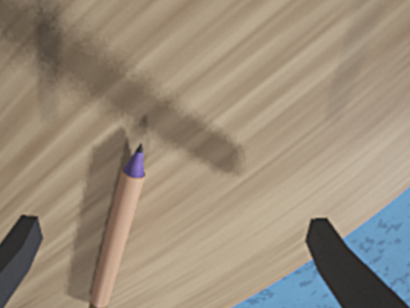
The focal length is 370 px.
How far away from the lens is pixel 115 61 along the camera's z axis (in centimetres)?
11.4

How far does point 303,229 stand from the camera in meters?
0.152

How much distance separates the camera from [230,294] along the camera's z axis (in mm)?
168

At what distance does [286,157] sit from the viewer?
0.135 m

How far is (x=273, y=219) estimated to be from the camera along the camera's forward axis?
0.148 metres

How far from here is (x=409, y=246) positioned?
6.55 inches

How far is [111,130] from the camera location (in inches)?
4.92

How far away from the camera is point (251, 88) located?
0.122 m

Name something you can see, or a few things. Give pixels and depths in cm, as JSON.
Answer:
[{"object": "pen", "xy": [117, 232], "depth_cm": 13.5}]
